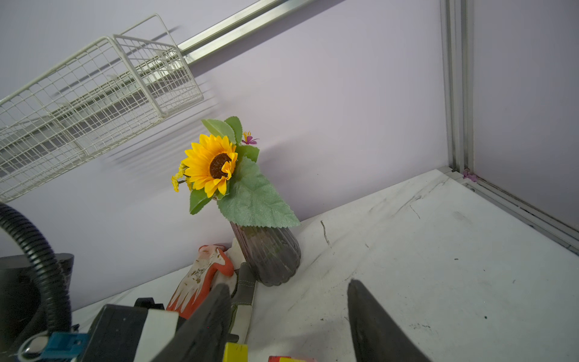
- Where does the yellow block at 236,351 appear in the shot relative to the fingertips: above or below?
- In the shot, the yellow block at 236,351 is below the fingertips.
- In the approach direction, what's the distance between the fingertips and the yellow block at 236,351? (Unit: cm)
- 5.1 centimetres in the pointing direction.
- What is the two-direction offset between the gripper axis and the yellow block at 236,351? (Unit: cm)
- It's 5.0 centimetres to the left and 16.1 centimetres down in the gripper's frame.
